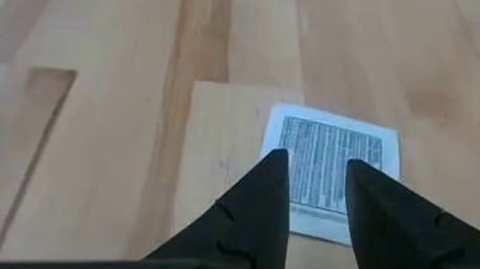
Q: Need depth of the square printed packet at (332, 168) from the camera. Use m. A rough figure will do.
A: 0.14 m.
